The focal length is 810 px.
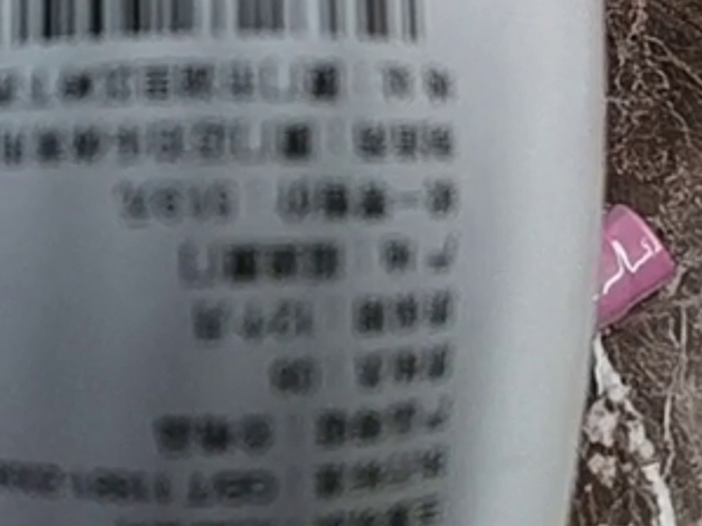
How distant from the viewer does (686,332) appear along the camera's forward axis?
247 mm

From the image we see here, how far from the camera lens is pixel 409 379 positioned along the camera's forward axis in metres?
0.048

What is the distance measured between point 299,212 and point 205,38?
0.011 meters

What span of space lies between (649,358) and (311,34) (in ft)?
0.756

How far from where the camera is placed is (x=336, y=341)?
46 mm

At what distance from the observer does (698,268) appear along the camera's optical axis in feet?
0.829

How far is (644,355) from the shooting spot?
0.248 m

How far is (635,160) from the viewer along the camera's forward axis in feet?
0.893

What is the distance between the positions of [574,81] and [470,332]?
0.019 meters

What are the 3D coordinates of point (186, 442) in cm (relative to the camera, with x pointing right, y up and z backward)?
(-0.9, -1.0, -4.4)

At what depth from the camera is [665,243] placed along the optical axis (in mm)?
259

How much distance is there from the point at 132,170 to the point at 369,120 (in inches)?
0.53

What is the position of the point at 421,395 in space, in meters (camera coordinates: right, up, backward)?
(0.004, -0.008, -0.049)

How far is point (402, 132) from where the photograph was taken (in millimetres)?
46

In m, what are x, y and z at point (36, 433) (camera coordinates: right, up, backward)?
(-0.018, -0.010, -0.044)

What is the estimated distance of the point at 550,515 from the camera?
0.058 metres

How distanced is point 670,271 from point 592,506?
0.074 m
